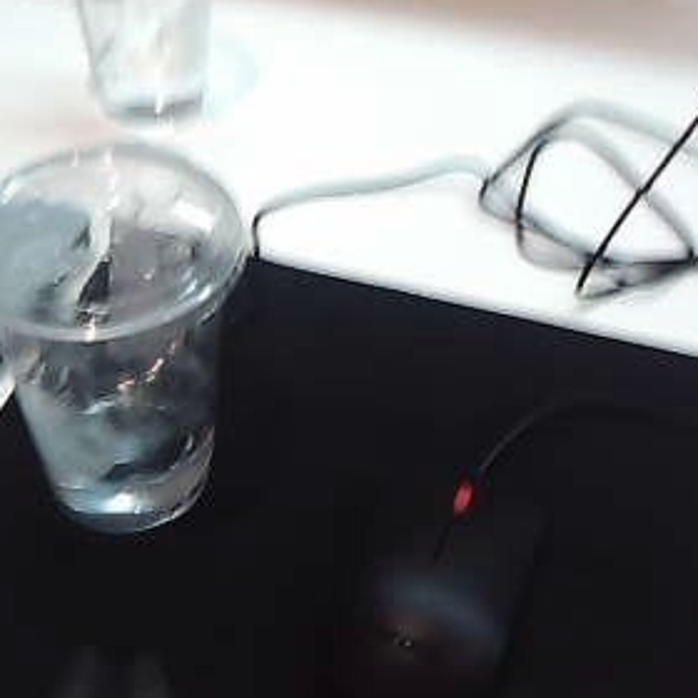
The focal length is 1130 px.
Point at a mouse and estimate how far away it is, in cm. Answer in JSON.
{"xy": [427, 616], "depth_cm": 36.9}
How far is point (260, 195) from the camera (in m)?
0.587
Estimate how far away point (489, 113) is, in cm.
63.2
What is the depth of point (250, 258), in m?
0.544
